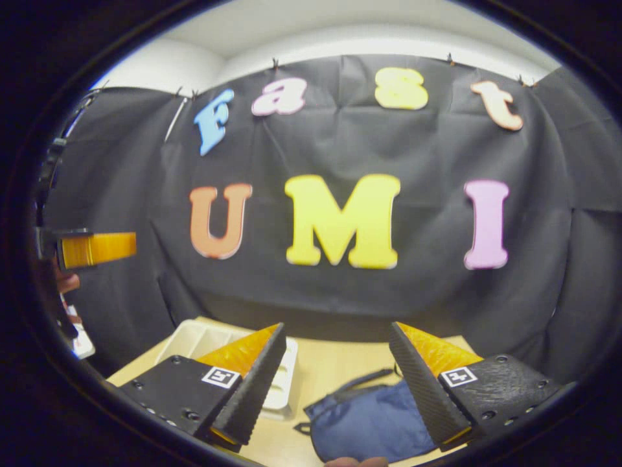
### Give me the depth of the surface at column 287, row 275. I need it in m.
It's roughly 0.715 meters from the lens.

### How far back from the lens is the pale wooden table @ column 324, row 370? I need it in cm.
Its depth is about 53.8 centimeters.

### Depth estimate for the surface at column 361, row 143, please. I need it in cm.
Its depth is about 62.3 centimeters.

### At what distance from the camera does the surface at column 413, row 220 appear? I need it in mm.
Close to 589 millimeters.

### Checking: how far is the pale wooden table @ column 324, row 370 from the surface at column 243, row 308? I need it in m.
They're about 0.406 meters apart.

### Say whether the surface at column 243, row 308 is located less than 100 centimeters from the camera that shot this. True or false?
true

